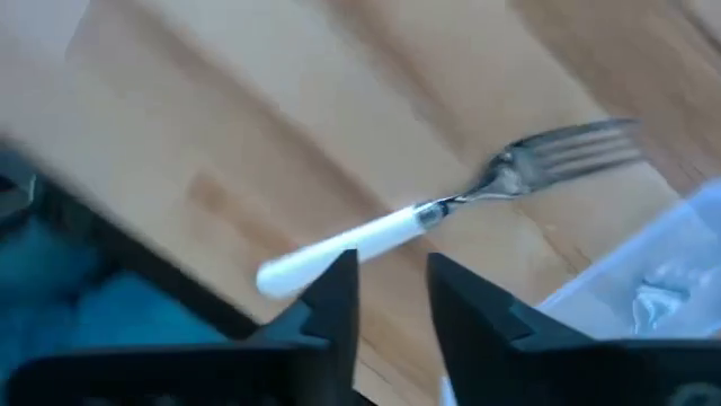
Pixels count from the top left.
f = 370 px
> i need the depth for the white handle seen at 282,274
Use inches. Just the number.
6.8
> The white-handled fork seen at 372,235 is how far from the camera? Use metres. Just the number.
0.164
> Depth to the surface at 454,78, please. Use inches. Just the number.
5.5
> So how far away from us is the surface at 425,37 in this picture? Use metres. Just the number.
0.136
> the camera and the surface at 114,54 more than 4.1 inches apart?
Yes
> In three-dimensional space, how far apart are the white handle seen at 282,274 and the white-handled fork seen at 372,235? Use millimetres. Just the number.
48
